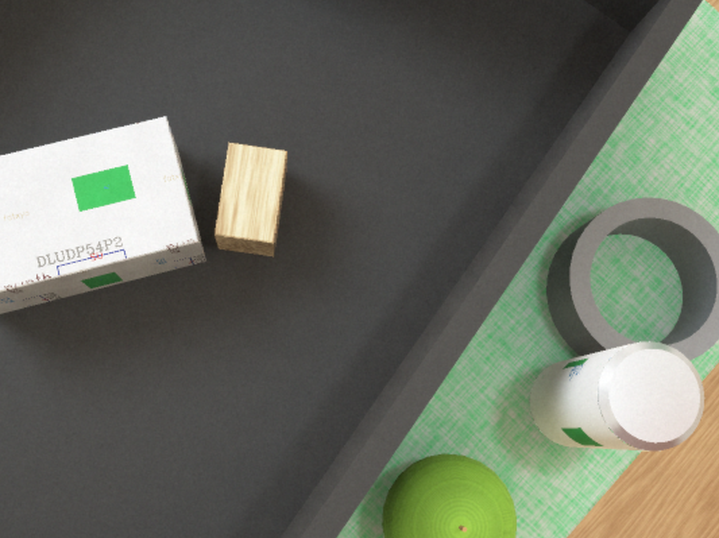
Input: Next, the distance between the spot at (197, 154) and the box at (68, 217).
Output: 10.6 cm
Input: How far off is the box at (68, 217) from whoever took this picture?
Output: 52.1 cm
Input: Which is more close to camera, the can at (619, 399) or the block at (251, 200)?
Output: the can
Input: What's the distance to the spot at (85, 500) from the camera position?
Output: 55.7 cm
